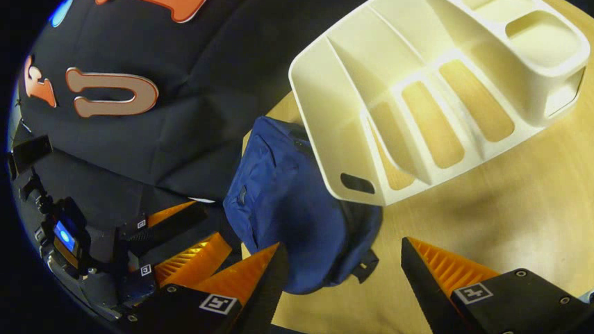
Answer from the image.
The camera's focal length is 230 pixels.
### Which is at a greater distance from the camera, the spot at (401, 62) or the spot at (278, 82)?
the spot at (278, 82)

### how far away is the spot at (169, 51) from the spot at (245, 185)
~39.9cm

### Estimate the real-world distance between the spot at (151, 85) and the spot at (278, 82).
~34.7cm

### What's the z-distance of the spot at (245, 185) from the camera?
~51.4cm

